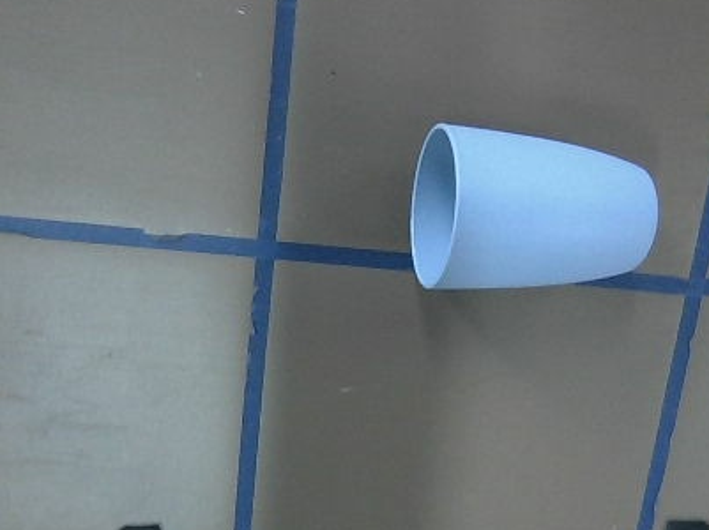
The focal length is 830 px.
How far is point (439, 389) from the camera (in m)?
0.46
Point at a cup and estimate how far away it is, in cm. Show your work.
Position in the image: (511, 209)
Edge pixels: (412, 206), (656, 206)
Apparent span = 656 - 412 = 244 px
Real span ≈ 11.6 cm
Distance = focal length · real span / apparent span = 830 · 11.6 / 244 = 39.5 cm
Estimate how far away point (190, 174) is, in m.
0.42
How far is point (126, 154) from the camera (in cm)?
41.7
